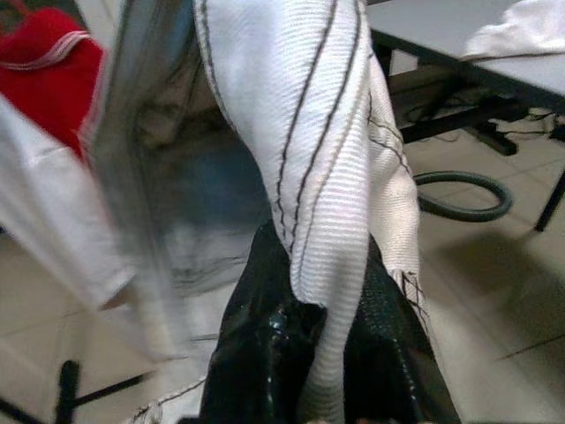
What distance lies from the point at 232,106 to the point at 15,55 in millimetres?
348

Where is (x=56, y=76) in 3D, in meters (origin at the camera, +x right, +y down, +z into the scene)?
(-0.203, -0.120, 0.308)

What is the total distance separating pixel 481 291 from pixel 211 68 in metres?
0.970

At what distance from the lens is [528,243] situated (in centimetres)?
94.2

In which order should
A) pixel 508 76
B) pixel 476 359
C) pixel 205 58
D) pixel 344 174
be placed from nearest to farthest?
pixel 344 174
pixel 205 58
pixel 508 76
pixel 476 359

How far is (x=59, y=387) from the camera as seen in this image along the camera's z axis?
0.839m

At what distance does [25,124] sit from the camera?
0.295m

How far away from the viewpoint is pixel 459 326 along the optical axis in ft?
2.732

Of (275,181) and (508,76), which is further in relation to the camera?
(508,76)

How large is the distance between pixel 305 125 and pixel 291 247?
2.1 cm

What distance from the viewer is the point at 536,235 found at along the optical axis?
955mm

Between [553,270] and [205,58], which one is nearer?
[205,58]

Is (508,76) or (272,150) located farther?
(508,76)

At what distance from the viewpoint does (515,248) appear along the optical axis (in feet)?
3.073

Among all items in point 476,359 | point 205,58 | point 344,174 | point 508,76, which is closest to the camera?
point 344,174

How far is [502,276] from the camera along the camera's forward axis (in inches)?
34.97

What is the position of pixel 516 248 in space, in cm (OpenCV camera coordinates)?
(62.0, 9.9, 93.6)

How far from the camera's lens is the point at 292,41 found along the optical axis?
59 mm

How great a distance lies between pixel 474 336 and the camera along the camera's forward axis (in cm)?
81.6

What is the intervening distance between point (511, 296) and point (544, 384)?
7.58 inches

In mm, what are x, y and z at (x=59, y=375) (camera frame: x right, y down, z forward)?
(-554, 403, 857)

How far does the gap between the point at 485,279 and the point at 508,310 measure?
0.282 ft

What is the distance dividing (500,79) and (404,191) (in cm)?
25.1
